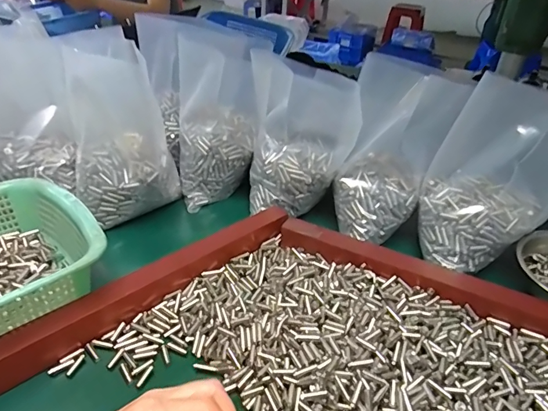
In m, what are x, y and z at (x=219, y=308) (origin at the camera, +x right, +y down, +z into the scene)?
(-0.054, 0.103, 0.406)

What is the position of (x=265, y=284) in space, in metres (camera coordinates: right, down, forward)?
(-0.009, 0.087, 0.448)

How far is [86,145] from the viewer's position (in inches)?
21.73

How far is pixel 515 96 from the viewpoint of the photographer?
0.405 metres

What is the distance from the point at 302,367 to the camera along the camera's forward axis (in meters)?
0.336

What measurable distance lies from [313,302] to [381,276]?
9.6 cm

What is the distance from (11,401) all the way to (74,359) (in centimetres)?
5.4

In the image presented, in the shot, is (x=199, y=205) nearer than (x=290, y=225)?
No

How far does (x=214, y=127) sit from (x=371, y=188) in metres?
0.229

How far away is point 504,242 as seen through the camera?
45.5cm

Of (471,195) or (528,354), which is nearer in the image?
(528,354)

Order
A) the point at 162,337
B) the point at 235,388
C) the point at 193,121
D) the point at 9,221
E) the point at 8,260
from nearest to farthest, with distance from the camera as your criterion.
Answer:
the point at 235,388
the point at 162,337
the point at 8,260
the point at 9,221
the point at 193,121

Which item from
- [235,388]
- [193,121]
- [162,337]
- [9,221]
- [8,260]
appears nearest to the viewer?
[235,388]

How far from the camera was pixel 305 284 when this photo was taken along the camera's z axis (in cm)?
42.9

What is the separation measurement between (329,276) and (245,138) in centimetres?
24.0

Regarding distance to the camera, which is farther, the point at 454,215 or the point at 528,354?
the point at 454,215

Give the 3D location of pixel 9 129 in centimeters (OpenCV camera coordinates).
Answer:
(-37.6, -10.8, 57.8)

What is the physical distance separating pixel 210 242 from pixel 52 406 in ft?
0.686

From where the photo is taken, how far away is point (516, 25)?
0.493 m

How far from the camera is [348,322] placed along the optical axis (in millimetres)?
377

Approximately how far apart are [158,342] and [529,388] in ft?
1.102

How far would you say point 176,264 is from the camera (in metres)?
0.430

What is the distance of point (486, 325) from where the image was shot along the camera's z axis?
0.411 meters
